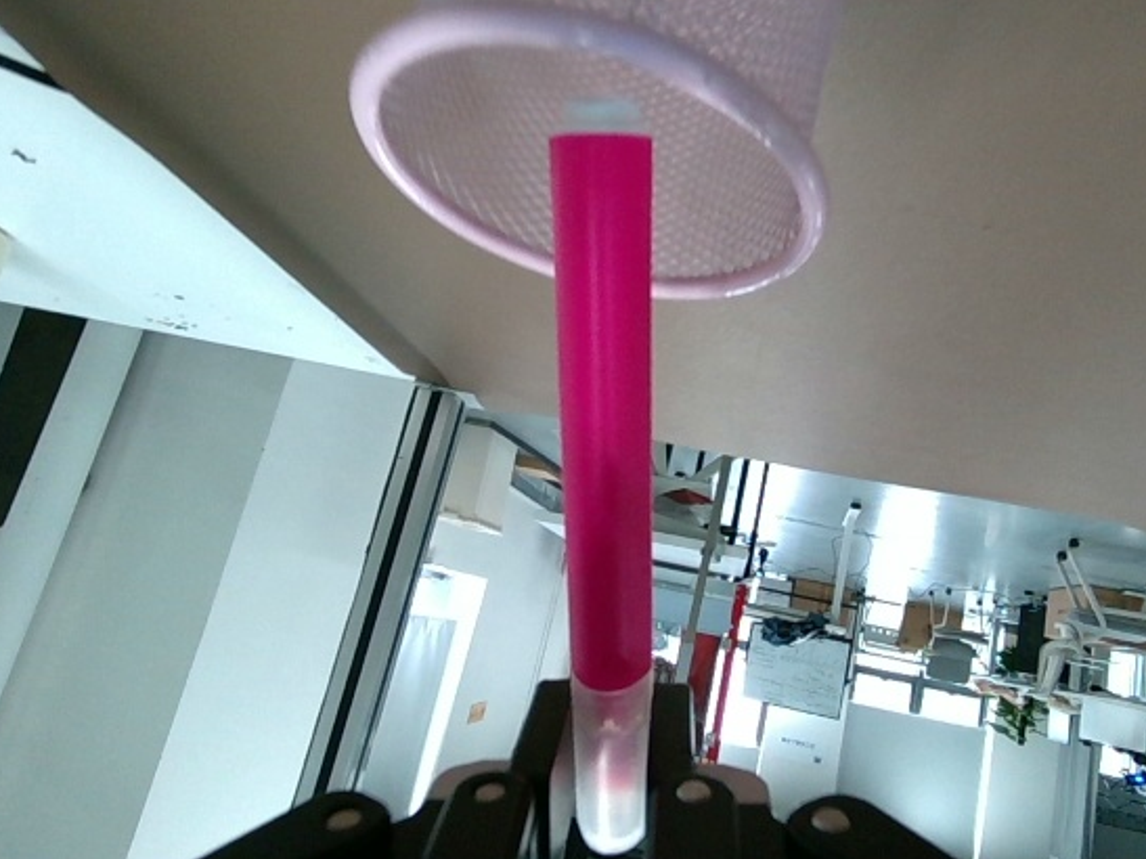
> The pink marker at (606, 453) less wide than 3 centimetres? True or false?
true
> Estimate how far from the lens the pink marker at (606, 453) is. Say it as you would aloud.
twelve centimetres
